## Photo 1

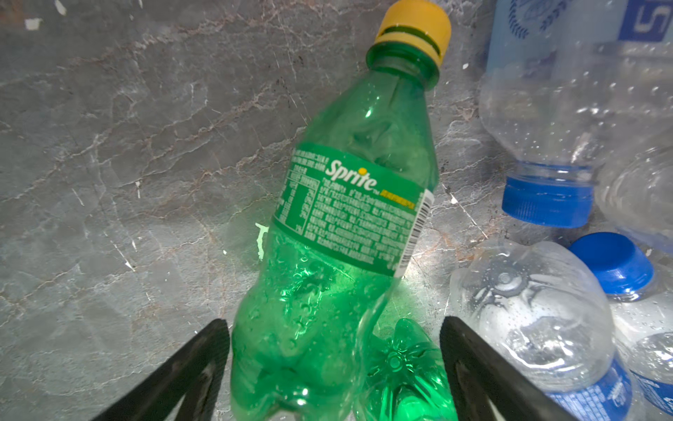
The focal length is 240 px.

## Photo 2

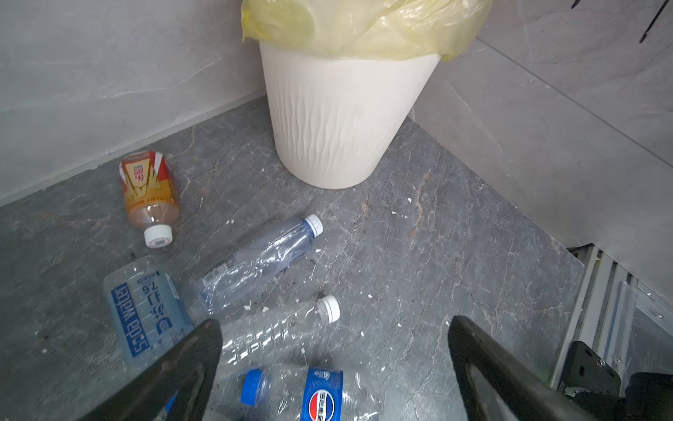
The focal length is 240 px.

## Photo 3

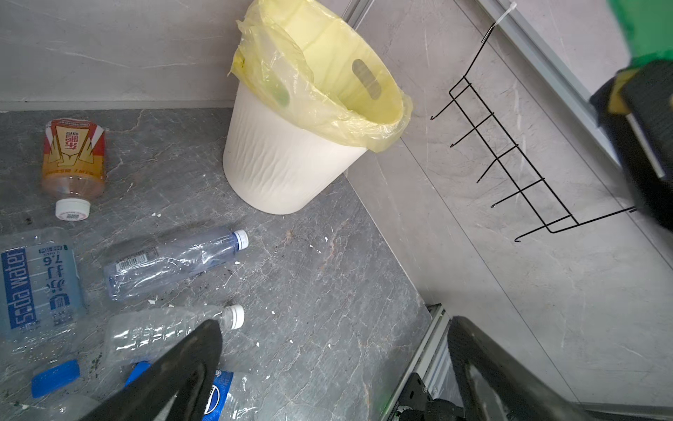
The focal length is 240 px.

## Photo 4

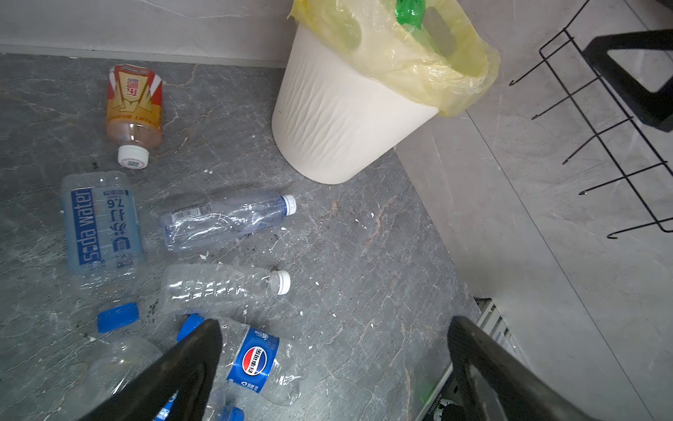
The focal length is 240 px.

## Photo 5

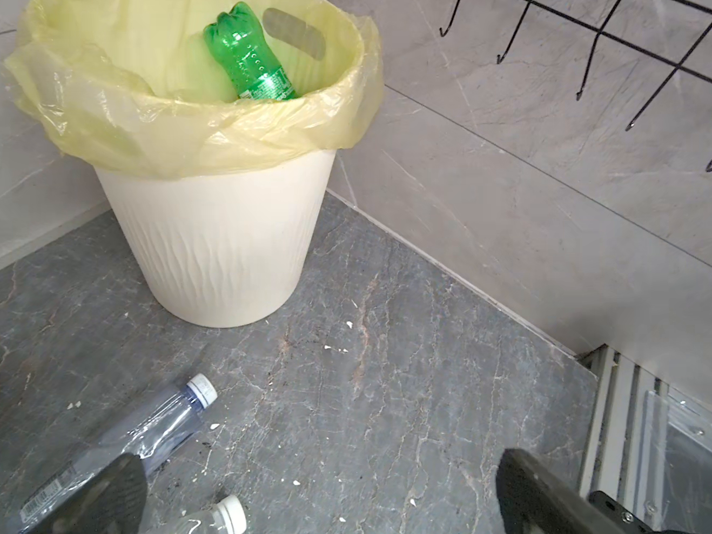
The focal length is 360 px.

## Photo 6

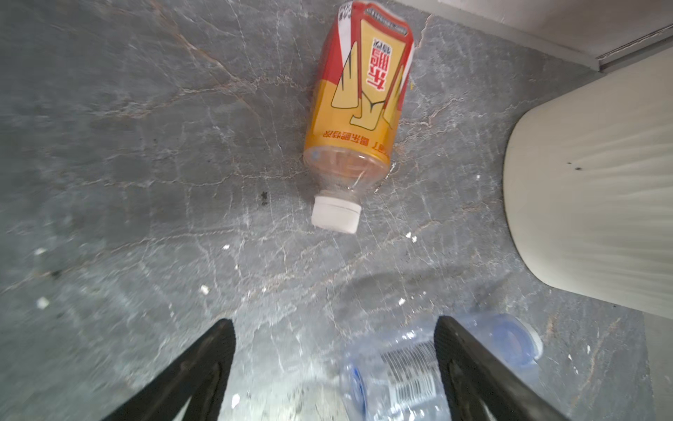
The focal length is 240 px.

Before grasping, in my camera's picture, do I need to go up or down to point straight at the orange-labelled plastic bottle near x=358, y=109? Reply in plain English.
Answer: Head up to aim at the orange-labelled plastic bottle near x=358, y=109.
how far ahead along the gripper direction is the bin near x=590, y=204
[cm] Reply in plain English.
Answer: 11.2 cm in the pointing direction.
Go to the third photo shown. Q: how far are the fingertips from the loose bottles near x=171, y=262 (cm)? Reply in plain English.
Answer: About 32.8 cm.
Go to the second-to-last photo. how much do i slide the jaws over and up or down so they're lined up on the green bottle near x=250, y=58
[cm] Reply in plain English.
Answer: 7.5 cm left and 10.2 cm up, then it's aligned.
